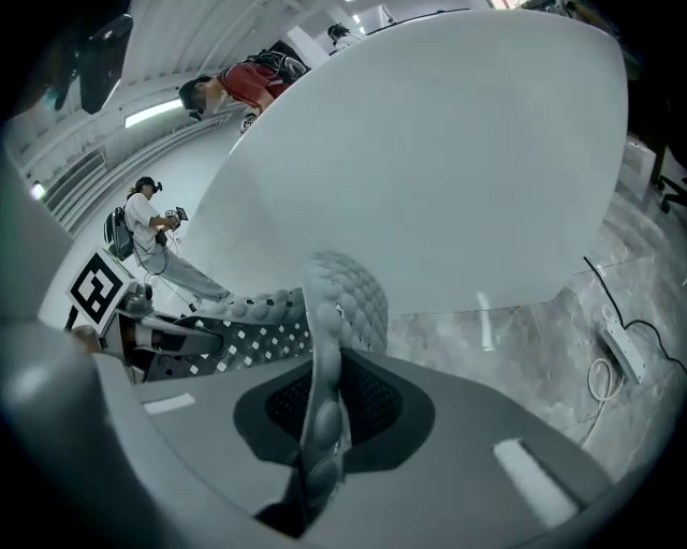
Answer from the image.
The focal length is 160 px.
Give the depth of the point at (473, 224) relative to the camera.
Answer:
0.188 m
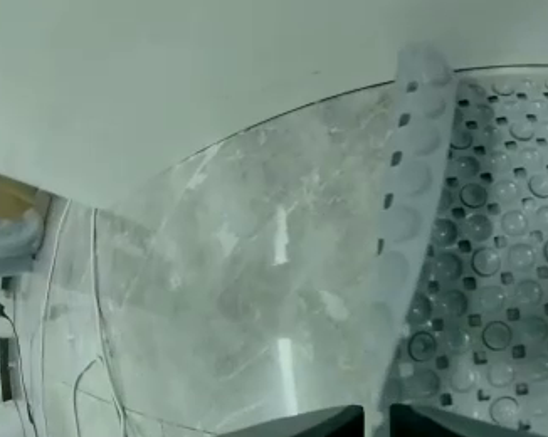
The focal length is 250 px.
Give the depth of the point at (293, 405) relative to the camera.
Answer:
0.183 m
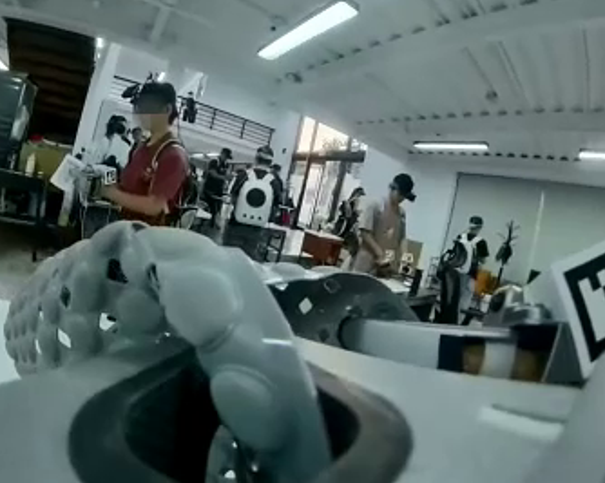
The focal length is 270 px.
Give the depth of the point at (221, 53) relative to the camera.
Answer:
2.727 m
